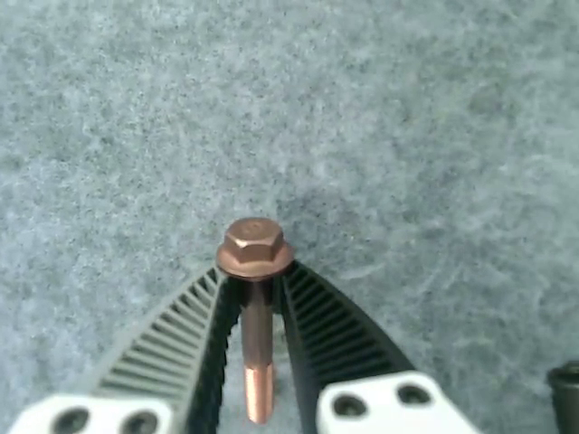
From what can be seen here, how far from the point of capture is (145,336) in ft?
0.299

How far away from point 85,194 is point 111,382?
3.43 inches

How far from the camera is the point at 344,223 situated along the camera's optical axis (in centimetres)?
14.2

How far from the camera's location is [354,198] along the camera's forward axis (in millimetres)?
142

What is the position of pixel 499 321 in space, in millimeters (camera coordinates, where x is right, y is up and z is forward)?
(73, -35, 140)

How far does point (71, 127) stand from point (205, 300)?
8.9cm

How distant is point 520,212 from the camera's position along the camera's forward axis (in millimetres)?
139

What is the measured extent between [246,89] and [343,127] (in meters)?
0.036

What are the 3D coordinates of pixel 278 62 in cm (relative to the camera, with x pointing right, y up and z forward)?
(-0.3, 5.5, 14.2)

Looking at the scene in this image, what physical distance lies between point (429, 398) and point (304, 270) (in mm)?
47

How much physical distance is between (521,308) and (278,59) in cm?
12.0

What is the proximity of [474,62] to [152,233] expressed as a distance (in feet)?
0.415

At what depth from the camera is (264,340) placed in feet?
0.398

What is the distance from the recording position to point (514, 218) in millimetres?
139

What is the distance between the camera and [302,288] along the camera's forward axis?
108mm

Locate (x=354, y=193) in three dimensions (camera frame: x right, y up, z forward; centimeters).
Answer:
(2.3, 0.9, 14.2)

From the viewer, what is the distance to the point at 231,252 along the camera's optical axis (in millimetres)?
113

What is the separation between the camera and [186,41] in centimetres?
14.3
